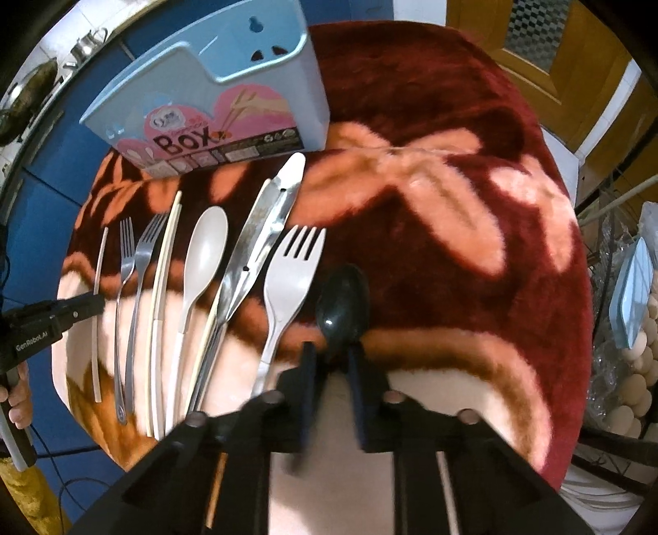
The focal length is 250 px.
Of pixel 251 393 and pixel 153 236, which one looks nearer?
pixel 251 393

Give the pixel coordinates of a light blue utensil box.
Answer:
[205,82]

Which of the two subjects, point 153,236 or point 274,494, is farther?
point 153,236

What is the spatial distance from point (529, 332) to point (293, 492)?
160 mm

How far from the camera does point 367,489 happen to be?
4.02 inches

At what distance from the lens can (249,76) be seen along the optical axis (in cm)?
9.6

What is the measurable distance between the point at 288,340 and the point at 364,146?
0.149 m

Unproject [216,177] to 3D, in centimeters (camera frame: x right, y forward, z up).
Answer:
(-8.7, 16.7, 8.3)

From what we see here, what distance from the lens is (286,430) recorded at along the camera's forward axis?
0.069 m

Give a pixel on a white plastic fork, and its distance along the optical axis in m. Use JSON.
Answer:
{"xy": [292, 271], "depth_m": 0.130}

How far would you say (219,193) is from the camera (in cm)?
16.1

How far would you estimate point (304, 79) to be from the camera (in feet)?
0.363

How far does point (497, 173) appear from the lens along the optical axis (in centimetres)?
12.9

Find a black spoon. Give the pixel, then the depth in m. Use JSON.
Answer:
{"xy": [343, 300], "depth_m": 0.114}

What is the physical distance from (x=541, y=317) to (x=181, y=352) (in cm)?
21.7

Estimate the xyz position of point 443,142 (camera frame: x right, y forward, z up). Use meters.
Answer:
(0.087, 0.157, 0.110)

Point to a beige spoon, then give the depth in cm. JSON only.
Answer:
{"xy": [205, 251], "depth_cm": 14.0}

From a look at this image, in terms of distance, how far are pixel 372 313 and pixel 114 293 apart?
0.219 meters

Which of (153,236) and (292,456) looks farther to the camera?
(153,236)

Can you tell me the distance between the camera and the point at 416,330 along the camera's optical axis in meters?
0.118

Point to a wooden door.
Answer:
(534, 32)

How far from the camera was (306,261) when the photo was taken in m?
0.130
